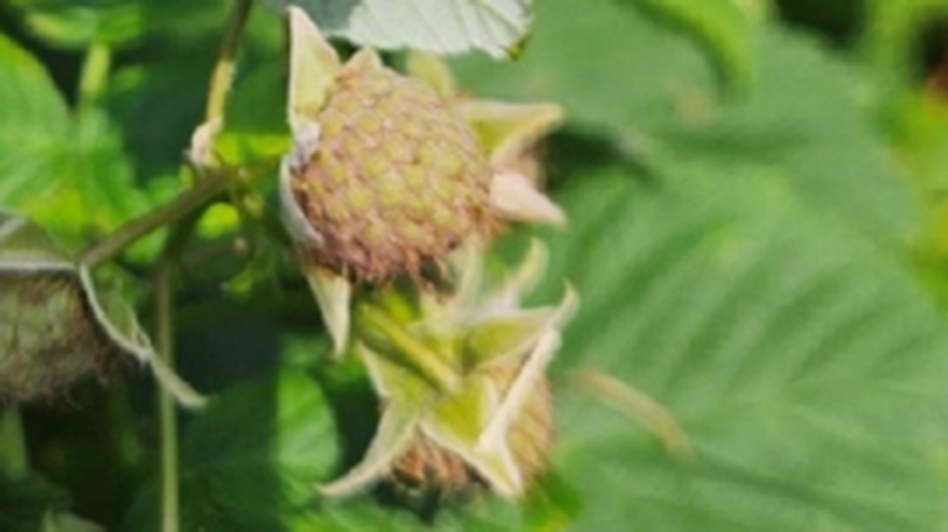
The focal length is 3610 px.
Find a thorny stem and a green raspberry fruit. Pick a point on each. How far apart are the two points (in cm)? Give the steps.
Thorny stem: at (225, 71), depth ≈ 24.1 cm
Green raspberry fruit: at (390, 176), depth ≈ 22.2 cm
Gap in the image plane ≈ 1.2 cm
Depth gap = 24.1 - 22.2 = 1.9 cm
Distance = √(gap in the image plane² + depth gap²) = √(1.2² + 1.9²) = 2.2 cm
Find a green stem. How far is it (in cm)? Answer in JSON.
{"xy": [169, 418], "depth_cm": 23.6}
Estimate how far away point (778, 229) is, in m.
0.325
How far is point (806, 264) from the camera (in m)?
0.321
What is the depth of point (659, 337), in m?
0.314
